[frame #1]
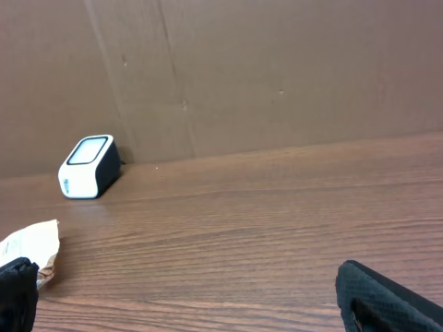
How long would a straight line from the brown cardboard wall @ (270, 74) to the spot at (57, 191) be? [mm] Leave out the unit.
508
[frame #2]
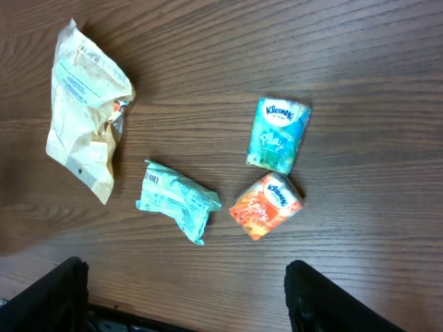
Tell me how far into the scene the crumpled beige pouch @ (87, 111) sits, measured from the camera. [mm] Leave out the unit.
353
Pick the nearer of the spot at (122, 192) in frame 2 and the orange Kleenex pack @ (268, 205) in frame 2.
orange Kleenex pack @ (268, 205) in frame 2
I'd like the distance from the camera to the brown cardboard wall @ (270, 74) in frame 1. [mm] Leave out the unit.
565
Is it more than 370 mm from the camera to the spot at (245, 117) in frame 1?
yes
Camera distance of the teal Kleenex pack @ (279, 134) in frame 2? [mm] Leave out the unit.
316
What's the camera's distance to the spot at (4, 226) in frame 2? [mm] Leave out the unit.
592
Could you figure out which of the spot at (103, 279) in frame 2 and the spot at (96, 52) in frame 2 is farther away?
spot at (103, 279) in frame 2
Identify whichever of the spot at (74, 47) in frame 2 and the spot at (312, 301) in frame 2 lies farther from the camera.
spot at (74, 47) in frame 2
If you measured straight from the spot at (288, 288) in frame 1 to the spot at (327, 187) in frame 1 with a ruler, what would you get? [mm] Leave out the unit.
203
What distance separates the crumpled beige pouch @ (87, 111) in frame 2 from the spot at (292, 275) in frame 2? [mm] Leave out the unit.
336
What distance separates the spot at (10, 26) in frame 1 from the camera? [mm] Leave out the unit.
586
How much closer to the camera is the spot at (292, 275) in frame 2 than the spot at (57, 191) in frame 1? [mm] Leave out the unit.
534
